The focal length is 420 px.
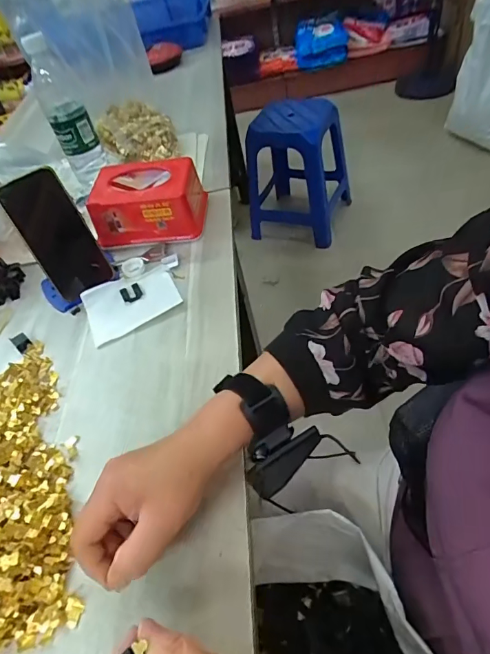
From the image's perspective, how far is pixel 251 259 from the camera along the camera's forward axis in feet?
5.344

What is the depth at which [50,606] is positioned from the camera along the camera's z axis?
0.321 m

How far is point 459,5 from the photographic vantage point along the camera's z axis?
1.135 metres

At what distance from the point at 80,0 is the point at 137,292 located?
18.84 inches

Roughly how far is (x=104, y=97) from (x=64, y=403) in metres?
0.584

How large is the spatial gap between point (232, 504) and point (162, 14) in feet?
5.040

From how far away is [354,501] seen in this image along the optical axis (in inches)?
19.36

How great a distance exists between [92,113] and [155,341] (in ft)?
1.659

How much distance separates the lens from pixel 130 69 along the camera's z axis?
0.765 metres

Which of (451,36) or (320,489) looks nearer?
(320,489)

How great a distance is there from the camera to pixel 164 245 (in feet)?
1.958

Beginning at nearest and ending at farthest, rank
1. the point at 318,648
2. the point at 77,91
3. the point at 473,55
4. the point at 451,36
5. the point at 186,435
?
1. the point at 186,435
2. the point at 318,648
3. the point at 77,91
4. the point at 473,55
5. the point at 451,36

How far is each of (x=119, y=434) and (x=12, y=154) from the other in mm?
627

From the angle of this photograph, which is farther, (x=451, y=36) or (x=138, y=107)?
(x=451, y=36)

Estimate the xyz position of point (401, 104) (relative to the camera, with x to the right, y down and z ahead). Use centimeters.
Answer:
(61.9, -88.1, 165.9)

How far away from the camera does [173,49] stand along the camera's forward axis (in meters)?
1.204

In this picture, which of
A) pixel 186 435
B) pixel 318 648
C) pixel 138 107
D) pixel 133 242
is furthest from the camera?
pixel 138 107

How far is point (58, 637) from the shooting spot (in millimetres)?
311

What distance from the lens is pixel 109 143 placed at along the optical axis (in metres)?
0.767

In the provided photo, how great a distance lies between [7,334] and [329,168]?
1441 mm

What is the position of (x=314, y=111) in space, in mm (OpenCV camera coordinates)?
(240, -748, 1458)

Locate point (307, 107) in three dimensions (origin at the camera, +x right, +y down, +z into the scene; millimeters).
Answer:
(224, -781, 1493)

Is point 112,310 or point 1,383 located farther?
point 112,310
